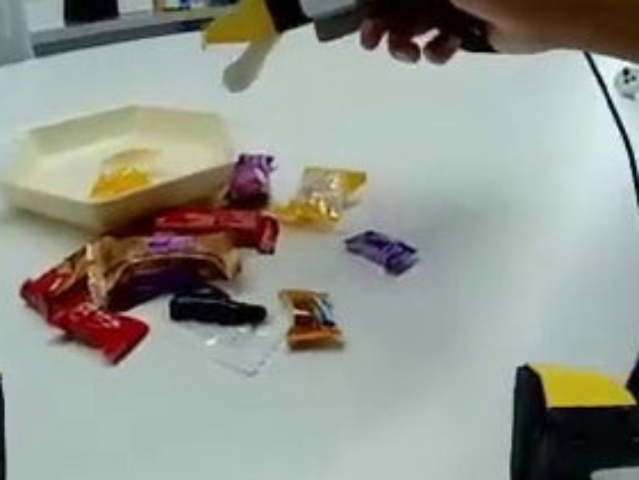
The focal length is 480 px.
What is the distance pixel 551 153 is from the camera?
1.536 ft

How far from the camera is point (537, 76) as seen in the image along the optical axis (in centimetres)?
82.0

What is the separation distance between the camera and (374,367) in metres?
0.224

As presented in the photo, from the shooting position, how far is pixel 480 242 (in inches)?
12.60

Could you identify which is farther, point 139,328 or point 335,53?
point 335,53

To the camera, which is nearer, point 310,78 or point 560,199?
point 560,199

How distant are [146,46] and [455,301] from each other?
1.029m

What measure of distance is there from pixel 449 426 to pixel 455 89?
1.956ft

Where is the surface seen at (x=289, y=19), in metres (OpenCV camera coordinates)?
(-0.015, -0.125, 0.253)

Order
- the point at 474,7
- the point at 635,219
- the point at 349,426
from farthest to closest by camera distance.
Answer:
1. the point at 635,219
2. the point at 474,7
3. the point at 349,426

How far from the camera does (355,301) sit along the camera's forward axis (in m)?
0.266

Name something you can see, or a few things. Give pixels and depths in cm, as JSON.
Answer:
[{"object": "hexagonal tray", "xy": [112, 162], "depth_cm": 36.1}]

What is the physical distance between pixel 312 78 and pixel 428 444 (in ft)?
2.094

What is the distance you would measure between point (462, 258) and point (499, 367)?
97 millimetres

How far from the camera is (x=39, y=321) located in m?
0.230

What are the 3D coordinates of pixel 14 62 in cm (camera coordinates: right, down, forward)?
(-72.1, -40.4, 91.7)

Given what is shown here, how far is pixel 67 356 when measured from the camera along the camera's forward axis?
21.2cm

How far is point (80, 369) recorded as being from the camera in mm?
206
